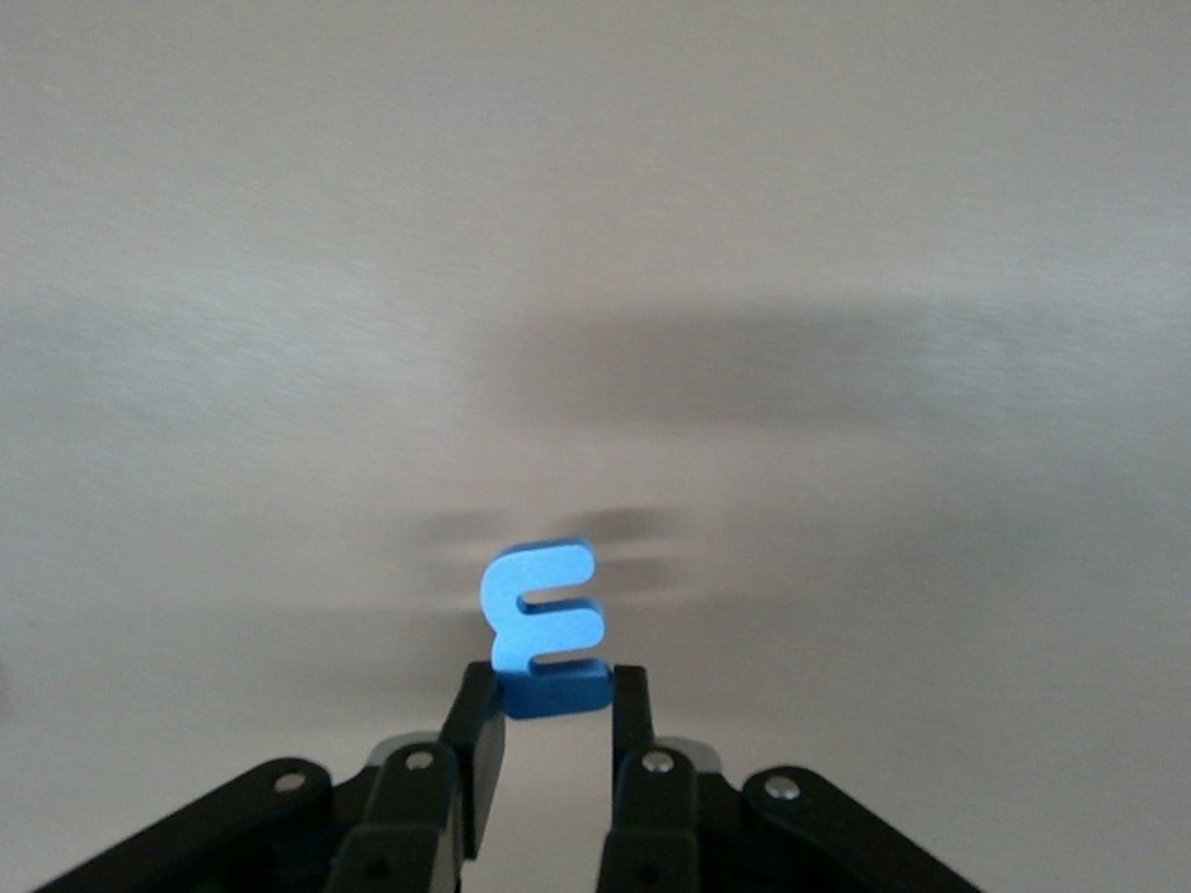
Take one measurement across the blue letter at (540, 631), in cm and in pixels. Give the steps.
True span ≈ 2.3 cm
Endpoints: (493, 639), (603, 621)
Span in the image = sqrt((603 - 493)^2 + (639 - 621)^2) = 111 px
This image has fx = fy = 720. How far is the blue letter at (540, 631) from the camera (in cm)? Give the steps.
Depth = focal length * true span / span in the image = 720 * 2.3 / 111 = 14.9 cm
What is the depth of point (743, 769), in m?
0.204
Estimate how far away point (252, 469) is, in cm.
18.7
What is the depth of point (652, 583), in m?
0.195
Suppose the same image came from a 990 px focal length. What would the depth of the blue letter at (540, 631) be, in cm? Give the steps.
Depth = focal length * true span / span in the image = 990 * 2.3 / 111 = 20.5 cm
